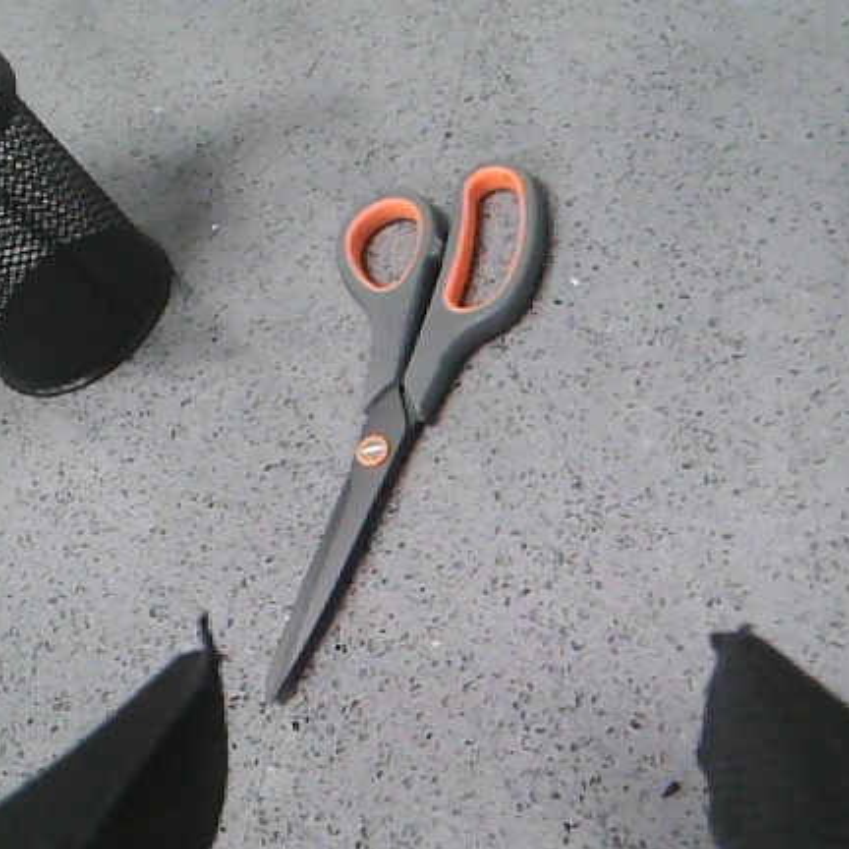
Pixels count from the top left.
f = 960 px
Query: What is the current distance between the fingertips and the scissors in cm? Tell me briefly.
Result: Something like 21.6 cm.
